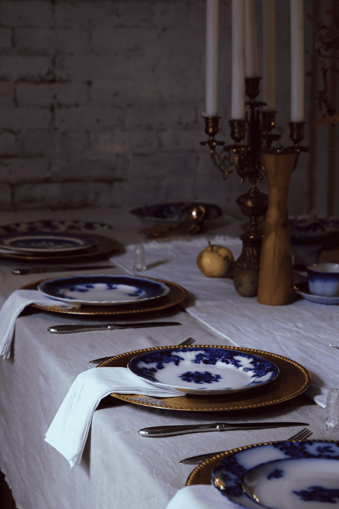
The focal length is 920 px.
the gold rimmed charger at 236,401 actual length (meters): 0.31
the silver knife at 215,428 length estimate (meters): 0.24
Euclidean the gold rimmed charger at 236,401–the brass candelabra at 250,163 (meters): 0.78
